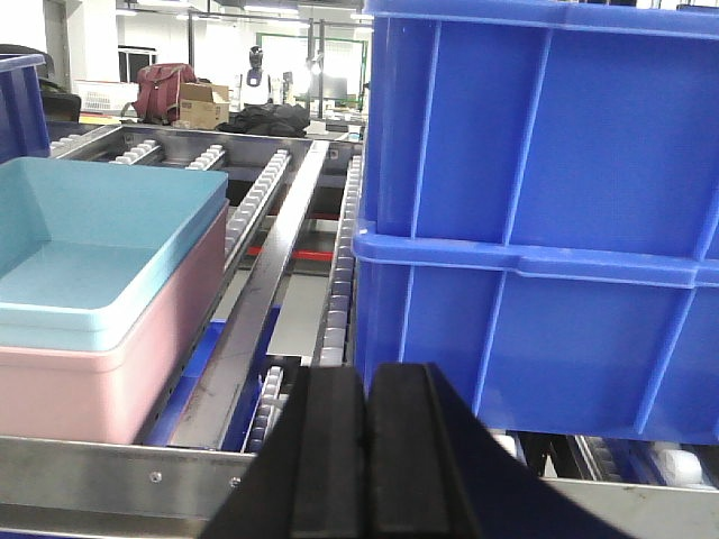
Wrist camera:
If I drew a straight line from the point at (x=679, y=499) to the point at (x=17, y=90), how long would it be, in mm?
My estimate is 916 mm.

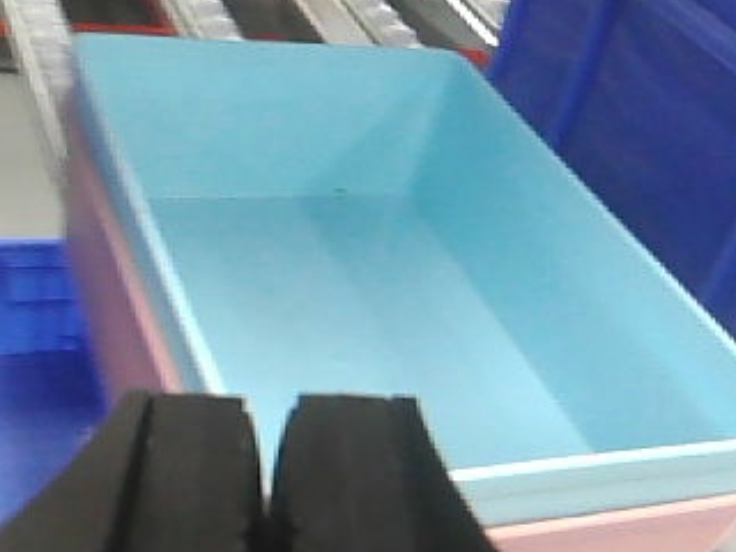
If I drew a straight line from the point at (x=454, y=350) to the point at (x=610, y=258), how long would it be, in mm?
My estimate is 100 mm.

